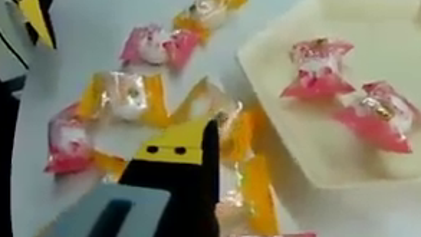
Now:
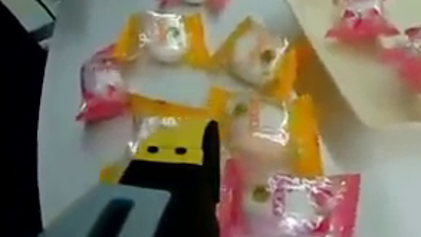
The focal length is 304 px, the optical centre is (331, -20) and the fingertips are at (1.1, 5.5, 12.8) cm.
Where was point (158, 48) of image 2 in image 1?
[120, 107]
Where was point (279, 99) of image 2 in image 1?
[232, 160]
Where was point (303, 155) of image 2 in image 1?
[257, 216]
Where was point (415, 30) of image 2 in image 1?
[372, 86]
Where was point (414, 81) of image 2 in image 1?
[368, 139]
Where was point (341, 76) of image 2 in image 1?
[293, 138]
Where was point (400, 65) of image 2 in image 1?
[353, 124]
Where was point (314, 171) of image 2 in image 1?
[269, 230]
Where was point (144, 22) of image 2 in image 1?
[106, 82]
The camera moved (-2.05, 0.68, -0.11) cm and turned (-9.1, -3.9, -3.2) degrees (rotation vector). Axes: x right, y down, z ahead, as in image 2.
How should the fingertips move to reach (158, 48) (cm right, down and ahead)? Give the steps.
Same point in image 1: (120, 107)
Lens distortion: too large to triangulate
Estimated depth ≈ 17.8 cm
Right of the camera ≈ -11.6 cm
Down from the camera ≈ 4.5 cm
Offset = (right, down, depth) − fingertips = (-11.6, 4.5, 17.8) − (1.1, 5.5, 12.8) = (-12.7, -1.0, 5.0) cm
Between the fingers? no
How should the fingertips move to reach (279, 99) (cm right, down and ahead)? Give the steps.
Same point in image 1: (232, 160)
Lens distortion: too large to triangulate
Estimated depth ≈ 15.8 cm
Right of the camera ≈ -2.9 cm
Down from the camera ≈ 6.6 cm
Offset = (right, down, depth) − fingertips = (-2.9, 6.6, 15.8) − (1.1, 5.5, 12.8) = (-4.0, 1.1, 3.0) cm
Between the fingers? no
